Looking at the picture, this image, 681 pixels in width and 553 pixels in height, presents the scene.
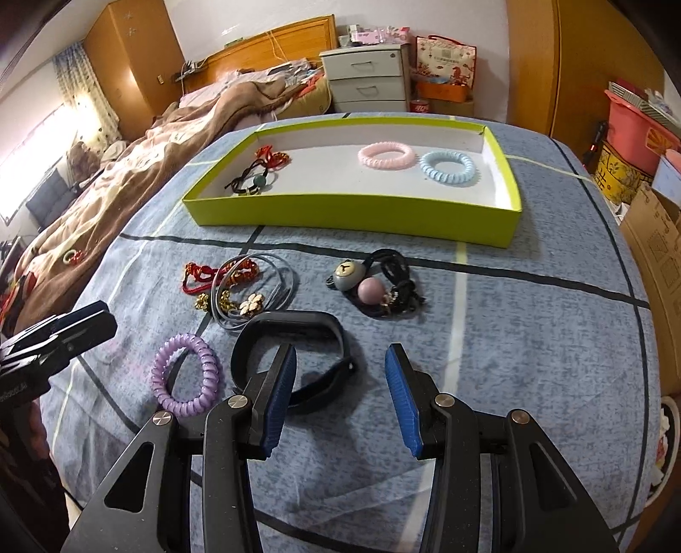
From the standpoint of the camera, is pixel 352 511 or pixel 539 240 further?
pixel 539 240

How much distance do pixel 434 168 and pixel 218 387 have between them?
0.241 meters

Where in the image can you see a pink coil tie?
(385,156)

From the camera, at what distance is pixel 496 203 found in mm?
175

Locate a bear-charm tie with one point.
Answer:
[375,285]

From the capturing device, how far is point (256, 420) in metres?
0.070

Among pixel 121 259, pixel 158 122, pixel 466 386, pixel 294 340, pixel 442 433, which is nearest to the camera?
pixel 442 433

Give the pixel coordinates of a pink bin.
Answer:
[639, 127]

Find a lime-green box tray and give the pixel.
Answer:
(341, 212)

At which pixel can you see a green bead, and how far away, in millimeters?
(256, 181), 234 millimeters

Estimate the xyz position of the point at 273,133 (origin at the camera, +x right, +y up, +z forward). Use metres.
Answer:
(-0.082, 0.191, 0.281)

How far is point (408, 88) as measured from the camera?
102.2 cm

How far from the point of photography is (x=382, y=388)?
118 millimetres

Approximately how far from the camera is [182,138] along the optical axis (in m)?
0.786

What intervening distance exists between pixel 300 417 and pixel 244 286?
0.317ft

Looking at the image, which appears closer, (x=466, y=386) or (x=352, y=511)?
(x=352, y=511)

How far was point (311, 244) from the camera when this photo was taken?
0.594 feet

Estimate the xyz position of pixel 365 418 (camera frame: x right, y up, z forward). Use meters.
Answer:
(0.013, -0.062, 0.111)

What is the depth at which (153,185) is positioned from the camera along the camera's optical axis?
50.7cm

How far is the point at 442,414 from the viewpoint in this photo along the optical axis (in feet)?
0.231

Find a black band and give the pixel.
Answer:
(298, 336)

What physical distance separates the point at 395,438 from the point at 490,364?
60 mm

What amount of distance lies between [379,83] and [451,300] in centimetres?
129.7
